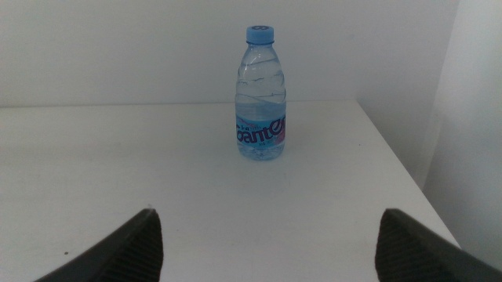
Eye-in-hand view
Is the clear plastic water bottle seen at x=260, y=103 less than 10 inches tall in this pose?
Yes
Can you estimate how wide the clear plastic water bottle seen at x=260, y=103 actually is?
About 2.3 inches
